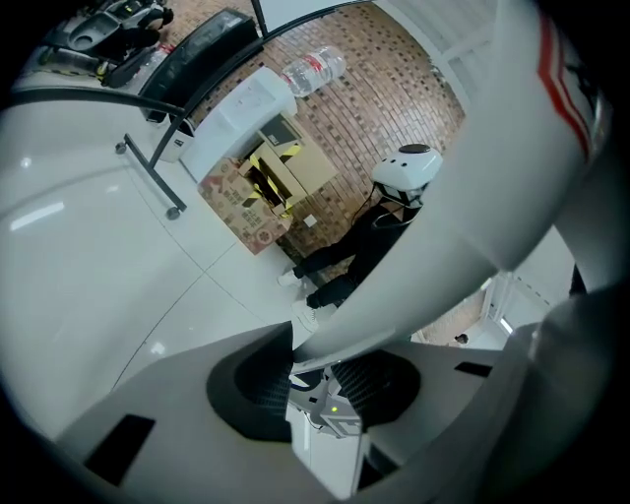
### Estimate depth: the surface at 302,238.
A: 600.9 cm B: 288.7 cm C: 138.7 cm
C

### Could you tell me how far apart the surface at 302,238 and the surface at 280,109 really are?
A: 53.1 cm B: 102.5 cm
B

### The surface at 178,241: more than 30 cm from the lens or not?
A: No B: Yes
B

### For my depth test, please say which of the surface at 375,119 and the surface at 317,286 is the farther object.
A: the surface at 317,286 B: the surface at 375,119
A

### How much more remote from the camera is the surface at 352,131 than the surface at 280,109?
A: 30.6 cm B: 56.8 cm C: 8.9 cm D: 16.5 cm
A

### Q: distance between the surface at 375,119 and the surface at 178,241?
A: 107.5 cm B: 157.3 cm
B

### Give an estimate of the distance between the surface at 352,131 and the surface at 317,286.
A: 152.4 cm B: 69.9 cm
A

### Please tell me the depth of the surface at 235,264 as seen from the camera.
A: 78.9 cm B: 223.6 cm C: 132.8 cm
A

